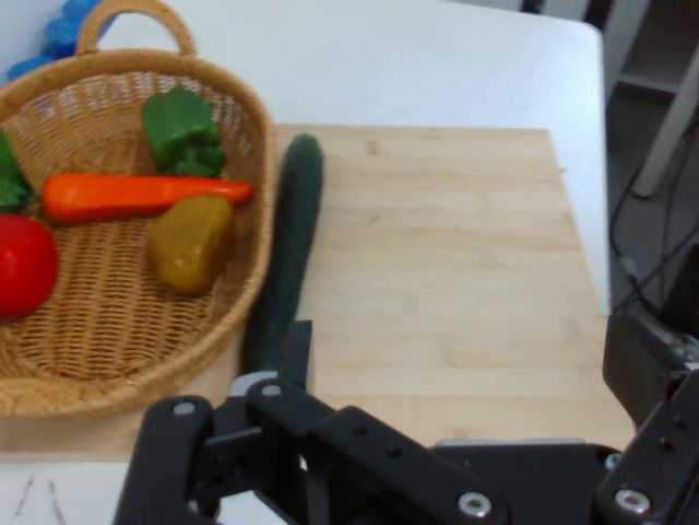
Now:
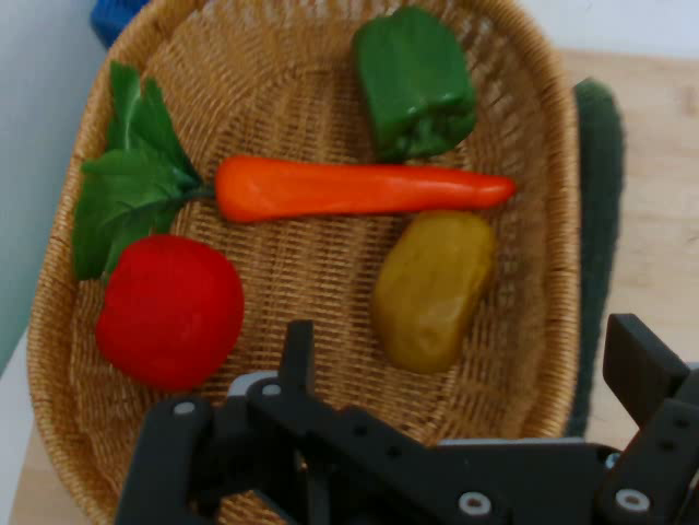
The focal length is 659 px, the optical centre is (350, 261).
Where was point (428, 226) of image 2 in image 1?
[186, 201]
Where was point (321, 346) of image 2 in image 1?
[119, 293]
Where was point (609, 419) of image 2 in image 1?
[319, 321]
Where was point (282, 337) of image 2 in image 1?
[90, 291]
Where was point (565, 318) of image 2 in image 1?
[261, 230]
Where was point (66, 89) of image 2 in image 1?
out of view
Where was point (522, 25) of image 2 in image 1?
[245, 92]
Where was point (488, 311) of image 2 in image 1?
[235, 263]
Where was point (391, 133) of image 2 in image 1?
[167, 157]
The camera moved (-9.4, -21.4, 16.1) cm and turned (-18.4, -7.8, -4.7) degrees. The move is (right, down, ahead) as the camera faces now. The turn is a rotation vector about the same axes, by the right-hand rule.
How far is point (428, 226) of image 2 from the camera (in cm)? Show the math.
Match in image 1: (186, 201)
Lens distortion: small
Without the rotation = (186, 201) rotated by (18.4, 7.8, 4.7) degrees = (284, -33)
Disparity in y = -33 - 226 = -259 px
Pixels from centre = -33 - 261 = -294 px
Depth = (focal length * move down - pixels from centre * move ahead) / disparity = (659 * (-21.4) - (-294) * 16.1) / (-259) = (-14102.6 - (-4733.4)) / (-259) = -9369.2 / (-259) = 36.2 cm
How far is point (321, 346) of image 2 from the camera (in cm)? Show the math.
Match in image 1: (119, 293)
Lens distortion: small
Without the rotation = (119, 293) rotated by (18.4, 7.8, 4.7) degrees = (216, 64)
Disparity in y = 64 - 346 = -282 px
Pixels from centre = 64 - 261 = -197 px
Depth = (focal length * move down - pixels from centre * move ahead) / disparity = (659 * (-21.4) - (-197) * 16.1) / (-282) = (-14102.6 - (-3171.7)) / (-282) = -10930.9 / (-282) = 38.8 cm
